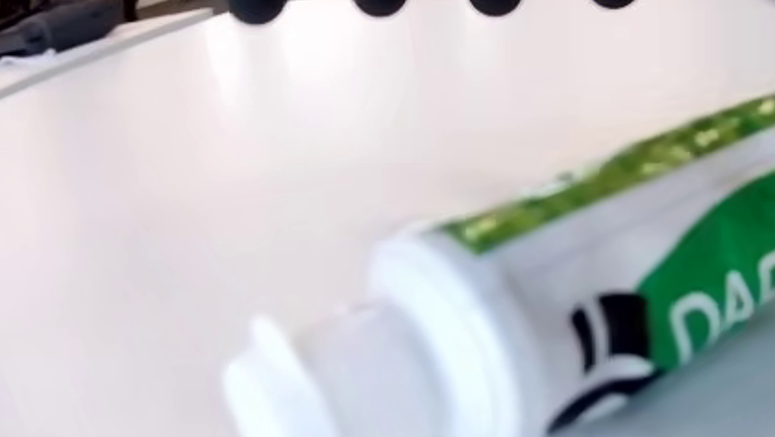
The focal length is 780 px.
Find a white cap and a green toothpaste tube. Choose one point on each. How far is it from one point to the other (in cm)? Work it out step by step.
White cap: pixel (332, 406), depth ≈ 6.5 cm
Green toothpaste tube: pixel (522, 317), depth ≈ 7.0 cm
Gap in the image plane ≈ 1.8 cm
Depth gap = 7.0 - 6.5 = 0.5 cm
Straight-line distance = √(gap in the image plane² + depth gap²) = √(1.8² + 0.5²) = 1.9 cm
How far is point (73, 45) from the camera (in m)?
0.577
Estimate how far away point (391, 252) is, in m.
0.074
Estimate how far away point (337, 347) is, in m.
0.067
